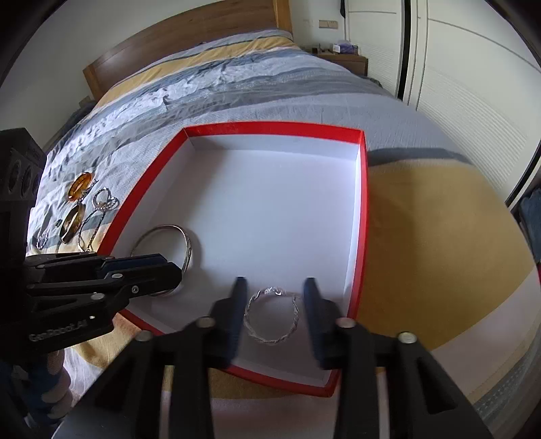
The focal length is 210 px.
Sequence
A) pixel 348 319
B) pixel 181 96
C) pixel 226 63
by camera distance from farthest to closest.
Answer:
pixel 226 63, pixel 181 96, pixel 348 319

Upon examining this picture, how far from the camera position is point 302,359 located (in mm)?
112

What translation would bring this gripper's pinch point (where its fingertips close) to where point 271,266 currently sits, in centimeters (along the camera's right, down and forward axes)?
(-0.4, -0.9, 2.2)

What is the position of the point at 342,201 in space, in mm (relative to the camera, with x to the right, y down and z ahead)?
(58, -25, 172)

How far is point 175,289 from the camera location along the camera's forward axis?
0.149 m

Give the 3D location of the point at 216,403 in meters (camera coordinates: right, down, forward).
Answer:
(-0.038, 0.113, 0.096)

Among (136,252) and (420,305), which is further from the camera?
(136,252)

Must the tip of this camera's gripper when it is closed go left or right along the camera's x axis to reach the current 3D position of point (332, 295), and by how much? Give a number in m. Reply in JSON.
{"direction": "right", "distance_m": 0.038}

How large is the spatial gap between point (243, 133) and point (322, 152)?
0.087m

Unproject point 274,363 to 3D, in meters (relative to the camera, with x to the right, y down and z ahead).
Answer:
(-0.001, 0.085, 0.113)

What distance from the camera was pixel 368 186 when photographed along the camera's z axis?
0.131 meters

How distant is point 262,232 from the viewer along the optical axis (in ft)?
0.549

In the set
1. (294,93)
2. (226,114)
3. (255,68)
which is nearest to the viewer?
(226,114)

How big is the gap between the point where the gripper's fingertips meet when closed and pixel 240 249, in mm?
48

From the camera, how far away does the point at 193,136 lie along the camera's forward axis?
0.222 meters

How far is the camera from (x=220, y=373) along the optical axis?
0.110 m

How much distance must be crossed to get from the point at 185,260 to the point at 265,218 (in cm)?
7.6

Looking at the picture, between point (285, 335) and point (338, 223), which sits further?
point (338, 223)

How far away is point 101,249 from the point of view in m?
0.140

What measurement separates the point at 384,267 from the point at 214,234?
0.450 feet

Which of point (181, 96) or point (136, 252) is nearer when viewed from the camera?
point (136, 252)

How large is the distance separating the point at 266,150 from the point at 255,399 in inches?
8.94

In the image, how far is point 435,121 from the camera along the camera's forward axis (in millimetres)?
741

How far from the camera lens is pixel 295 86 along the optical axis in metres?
0.354

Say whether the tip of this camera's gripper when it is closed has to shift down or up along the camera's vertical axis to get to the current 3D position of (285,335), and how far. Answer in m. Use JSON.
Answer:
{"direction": "down", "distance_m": 0.032}

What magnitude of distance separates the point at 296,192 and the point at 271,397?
16.3 centimetres

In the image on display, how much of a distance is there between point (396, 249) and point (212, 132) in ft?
0.723
